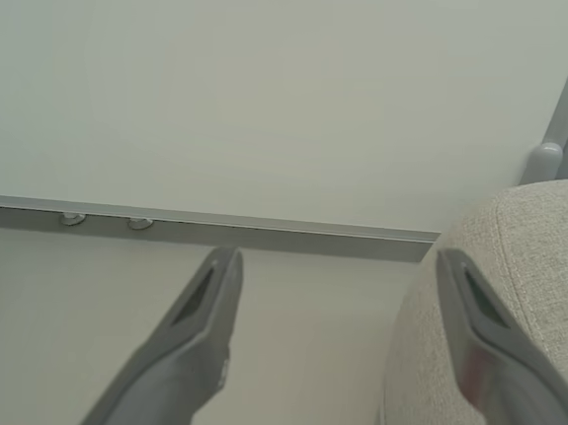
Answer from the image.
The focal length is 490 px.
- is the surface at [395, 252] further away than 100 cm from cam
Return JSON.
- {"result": false}
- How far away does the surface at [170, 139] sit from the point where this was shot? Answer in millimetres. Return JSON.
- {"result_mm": 634}
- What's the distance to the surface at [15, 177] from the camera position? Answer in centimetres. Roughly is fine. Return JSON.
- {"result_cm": 70}
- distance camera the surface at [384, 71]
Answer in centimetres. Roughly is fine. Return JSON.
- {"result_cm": 55}
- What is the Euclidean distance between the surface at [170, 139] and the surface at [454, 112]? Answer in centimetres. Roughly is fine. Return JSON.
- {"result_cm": 36}
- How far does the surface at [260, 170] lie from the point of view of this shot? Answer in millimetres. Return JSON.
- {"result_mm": 648}
